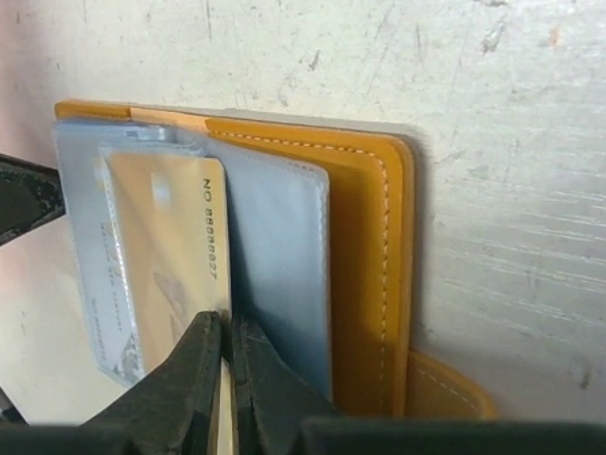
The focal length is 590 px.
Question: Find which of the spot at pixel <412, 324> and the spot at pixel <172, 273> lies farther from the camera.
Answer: the spot at pixel <172, 273>

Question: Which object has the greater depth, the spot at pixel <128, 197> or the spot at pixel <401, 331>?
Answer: the spot at pixel <128, 197>

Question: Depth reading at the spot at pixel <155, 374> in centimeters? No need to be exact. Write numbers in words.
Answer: ten centimetres

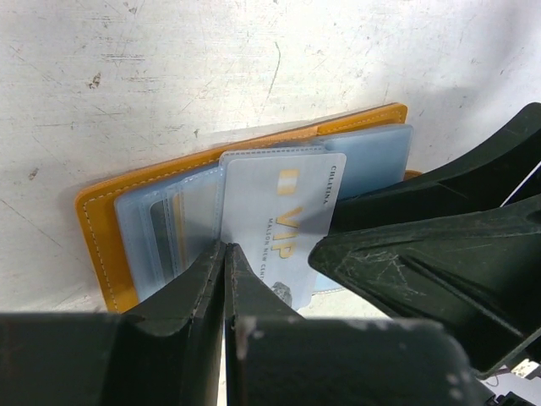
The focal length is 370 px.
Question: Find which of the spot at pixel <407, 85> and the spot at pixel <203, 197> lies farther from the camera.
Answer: the spot at pixel <407, 85>

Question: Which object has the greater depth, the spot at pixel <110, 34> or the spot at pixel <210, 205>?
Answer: the spot at pixel <210, 205>

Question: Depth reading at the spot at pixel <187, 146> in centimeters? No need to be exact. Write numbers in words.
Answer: thirteen centimetres

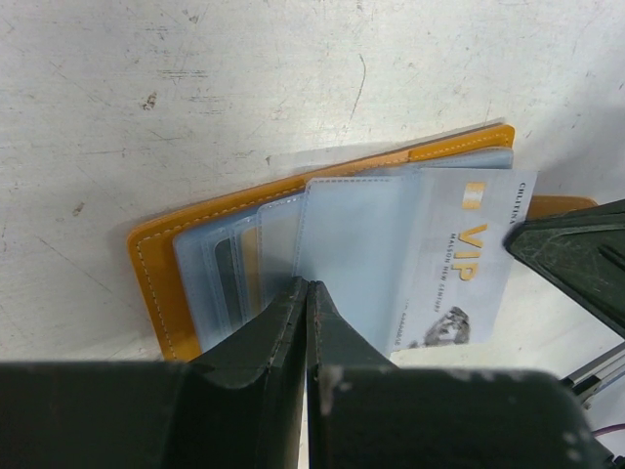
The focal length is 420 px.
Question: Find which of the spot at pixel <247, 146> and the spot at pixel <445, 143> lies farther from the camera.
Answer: the spot at pixel <445, 143>

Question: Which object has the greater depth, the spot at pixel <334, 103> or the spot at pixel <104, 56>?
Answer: the spot at pixel <334, 103>

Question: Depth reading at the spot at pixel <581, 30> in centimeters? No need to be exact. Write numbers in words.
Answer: eighteen centimetres

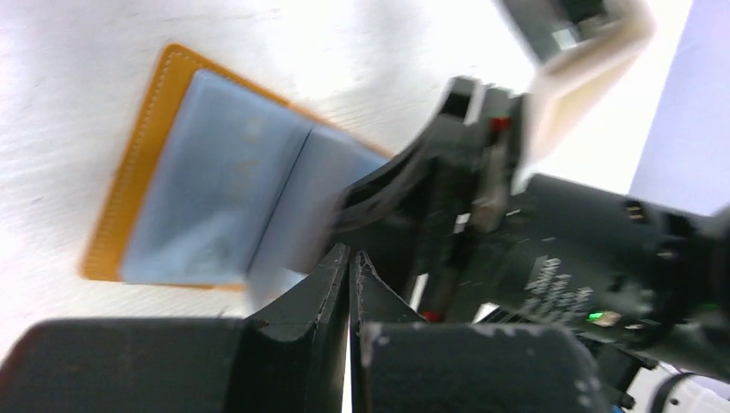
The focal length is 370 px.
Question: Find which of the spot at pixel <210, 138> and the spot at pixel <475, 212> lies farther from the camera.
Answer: the spot at pixel <210, 138>

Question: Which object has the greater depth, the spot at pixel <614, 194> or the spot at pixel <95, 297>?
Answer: the spot at pixel <95, 297>

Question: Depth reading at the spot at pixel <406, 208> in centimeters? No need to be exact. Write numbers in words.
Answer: thirteen centimetres

